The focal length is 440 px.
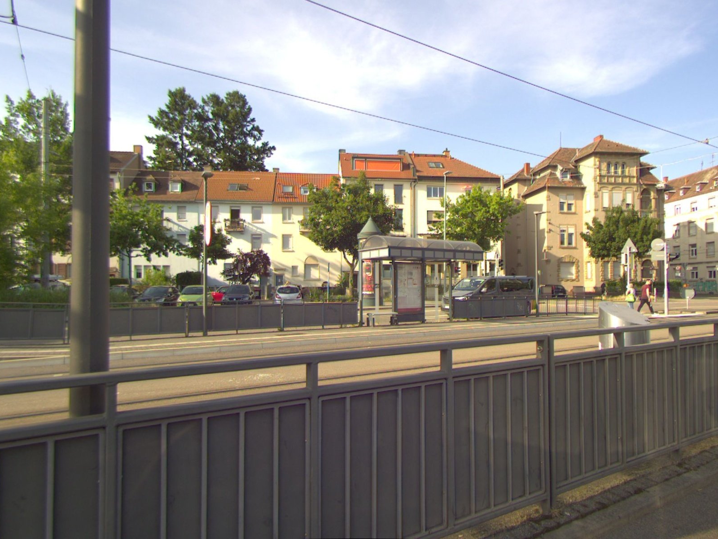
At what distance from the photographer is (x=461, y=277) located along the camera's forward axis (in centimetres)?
4804

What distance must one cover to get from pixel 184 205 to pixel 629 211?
44589mm

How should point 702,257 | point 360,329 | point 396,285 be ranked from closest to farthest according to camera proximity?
point 360,329
point 396,285
point 702,257

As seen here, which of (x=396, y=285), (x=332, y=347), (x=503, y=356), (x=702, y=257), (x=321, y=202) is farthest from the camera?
(x=702, y=257)

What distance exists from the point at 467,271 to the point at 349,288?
1567cm

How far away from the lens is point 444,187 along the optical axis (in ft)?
165

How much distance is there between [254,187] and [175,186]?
8.32 meters

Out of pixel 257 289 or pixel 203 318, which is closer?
pixel 203 318

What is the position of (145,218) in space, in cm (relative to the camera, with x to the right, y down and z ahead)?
(-1115, -256, 2311)

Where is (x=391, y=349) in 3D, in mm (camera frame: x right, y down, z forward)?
(766, 1767, 10145)

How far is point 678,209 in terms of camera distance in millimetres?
70037

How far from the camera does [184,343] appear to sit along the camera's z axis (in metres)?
9.90

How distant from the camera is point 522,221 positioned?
2221 inches

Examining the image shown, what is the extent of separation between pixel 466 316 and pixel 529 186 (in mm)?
41273

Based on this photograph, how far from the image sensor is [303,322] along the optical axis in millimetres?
14412

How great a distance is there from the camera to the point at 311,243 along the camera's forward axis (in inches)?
1911

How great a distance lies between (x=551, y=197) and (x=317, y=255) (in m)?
28.0

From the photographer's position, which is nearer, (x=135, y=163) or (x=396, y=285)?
(x=396, y=285)

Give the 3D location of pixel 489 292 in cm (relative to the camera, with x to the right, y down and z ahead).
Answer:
(555, 92, 1873)

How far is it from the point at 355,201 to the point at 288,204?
1253 centimetres

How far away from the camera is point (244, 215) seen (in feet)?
157

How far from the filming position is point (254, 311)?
13591mm

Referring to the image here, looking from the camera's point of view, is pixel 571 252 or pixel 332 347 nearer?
pixel 332 347
